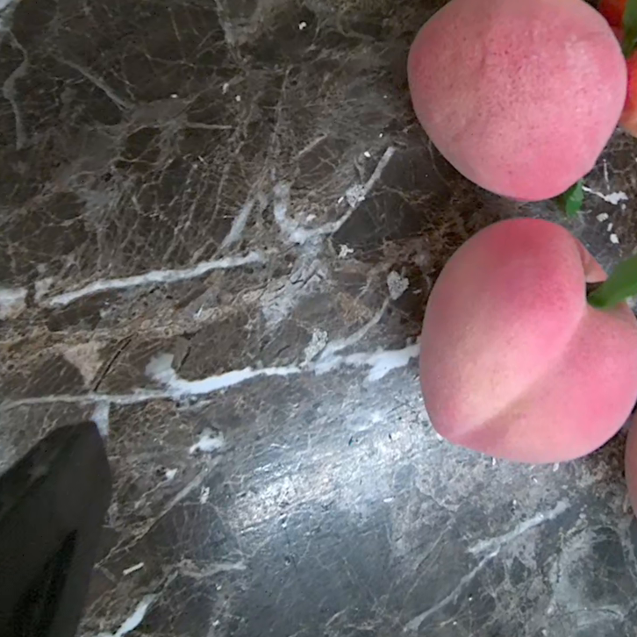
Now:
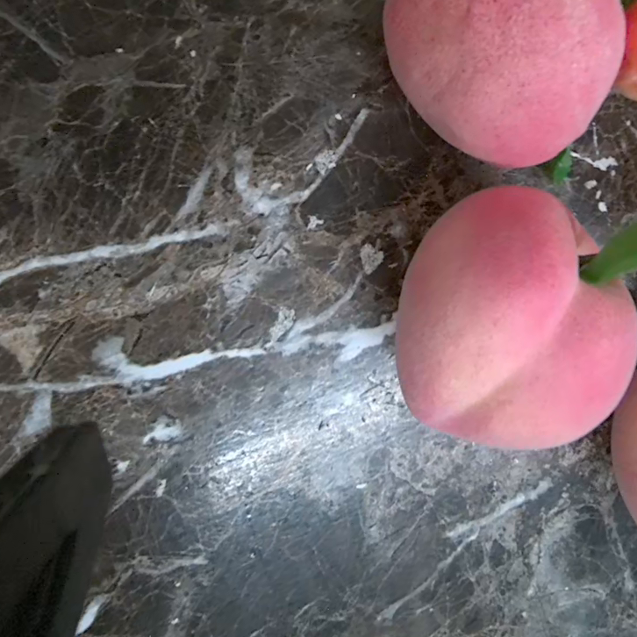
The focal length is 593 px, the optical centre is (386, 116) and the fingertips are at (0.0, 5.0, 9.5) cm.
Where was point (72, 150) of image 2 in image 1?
[131, 184]
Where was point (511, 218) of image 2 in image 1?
[523, 246]
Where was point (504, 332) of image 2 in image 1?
[517, 350]
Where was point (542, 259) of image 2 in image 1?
[551, 284]
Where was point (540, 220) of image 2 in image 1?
[550, 249]
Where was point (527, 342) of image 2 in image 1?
[538, 360]
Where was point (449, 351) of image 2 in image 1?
[467, 368]
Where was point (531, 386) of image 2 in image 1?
[542, 401]
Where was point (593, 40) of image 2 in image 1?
[595, 87]
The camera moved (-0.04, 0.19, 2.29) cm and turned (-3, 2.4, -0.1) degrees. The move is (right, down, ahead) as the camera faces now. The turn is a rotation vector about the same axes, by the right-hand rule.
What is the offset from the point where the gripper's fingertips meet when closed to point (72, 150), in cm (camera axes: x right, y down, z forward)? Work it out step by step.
Match in image 1: (131, 184)
Lens distortion: small
With the camera's turn undone = (131, 184) rotated by (3, -2.4, 0.1) degrees = (102, 153)
Shift in x = 102 - 72 = 30 px
Pixels from centre = 102 - 386 = -284 px
Depth = (focal length * move right - pixels from centre * move ahead) / shift = (593 * (-0.04) - (-284) * 2.29) / 30 = (-23.72 - (-650.36)) / 30 = 626.64 / 30 = 20.9 cm
Right of the camera = (x - centre x) * depth / focal length = (72 - 386) * 20.9 / 593 = -11.1 cm
Down from the camera = (y - centre y) * depth / focal length = (150 - 116) * 20.9 / 593 = 1.2 cm
Offset = (right, down, depth) - fingertips = (-11.1, 1.2, 20.9) - (0.0, 5.0, 9.5) = (-11.1, -3.8, 11.4) cm
If I closed now, would that point be between the fingertips? no
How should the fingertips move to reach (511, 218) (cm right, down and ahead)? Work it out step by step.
Match in image 1: (523, 246)
Lens distortion: small, but non-square pixels can throw off triangulation
Depth ≈ 18.0 cm
Right of the camera ≈ 3.8 cm
Down from the camera ≈ 2.9 cm
Offset = (right, down, depth) - fingertips = (3.8, 2.9, 18.0) - (0.0, 5.0, 9.5) = (3.8, -2.1, 8.5) cm
If I closed now, would that point be between the fingertips? no
